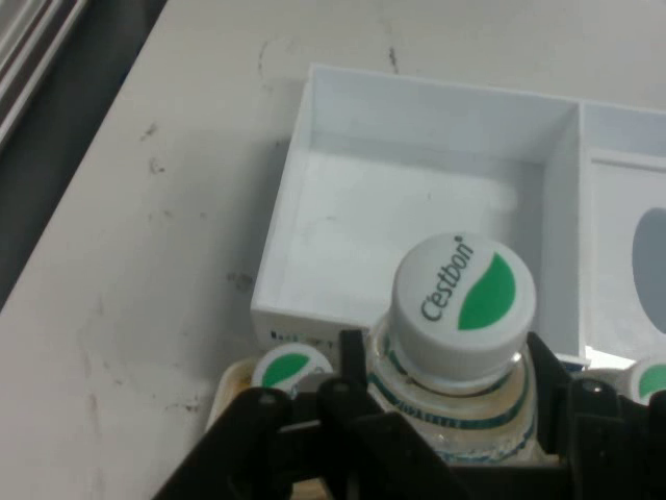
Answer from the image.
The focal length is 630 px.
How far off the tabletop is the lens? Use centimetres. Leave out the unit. 42.4
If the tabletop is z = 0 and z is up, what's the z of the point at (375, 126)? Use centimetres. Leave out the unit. 2.1
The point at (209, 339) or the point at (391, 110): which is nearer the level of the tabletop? point at (209, 339)
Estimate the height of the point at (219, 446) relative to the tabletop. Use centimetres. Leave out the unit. 30.5
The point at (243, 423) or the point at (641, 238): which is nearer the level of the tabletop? point at (641, 238)
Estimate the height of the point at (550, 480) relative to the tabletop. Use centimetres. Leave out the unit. 30.9
